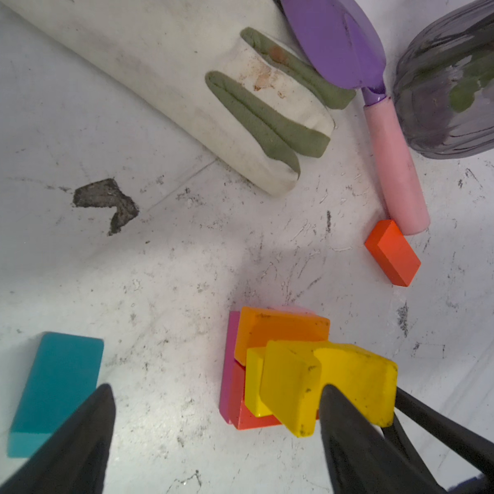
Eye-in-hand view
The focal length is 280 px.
### In the camera image, which one lacks the other on its left side: the red-orange block near <390, 249> or the yellow arch block near <302, 366>?
the yellow arch block

### Would the NumPy slice img[:, :img.shape[1] // 2] include the red-orange block near <390, 249>?
no

### If a portrait-mode effect kept the foreground crisp and blurred the background, which of the yellow arch block near <302, 366> or the red-orange block near <390, 249> would end up sharper?
the yellow arch block

### In a Cartesian frame with y pointing up over the image, would subtracting the y of the trowel from the y of the red-orange block near <390, 249> give a negative or positive number?
negative

### Which side of the photo, top or bottom, should a crop start from so that the red-orange block near <390, 249> disappears before the trowel?
bottom

